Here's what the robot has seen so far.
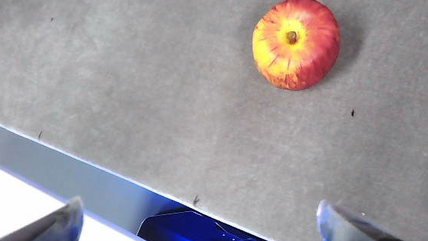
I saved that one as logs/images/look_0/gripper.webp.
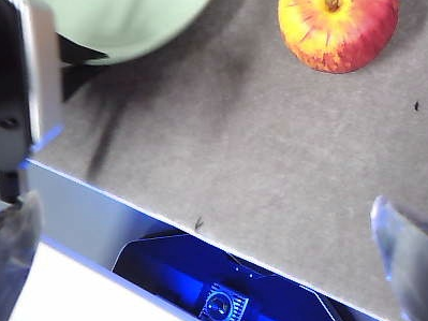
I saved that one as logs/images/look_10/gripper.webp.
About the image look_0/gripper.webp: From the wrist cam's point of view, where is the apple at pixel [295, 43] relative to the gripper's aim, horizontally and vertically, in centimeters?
7.3 to the right, 4.8 up

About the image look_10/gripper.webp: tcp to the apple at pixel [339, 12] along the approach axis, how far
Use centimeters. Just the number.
16.3

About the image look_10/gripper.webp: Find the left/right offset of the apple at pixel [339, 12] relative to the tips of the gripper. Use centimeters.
7.4 to the right

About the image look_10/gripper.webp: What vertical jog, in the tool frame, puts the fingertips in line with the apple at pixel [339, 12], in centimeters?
2.8 up

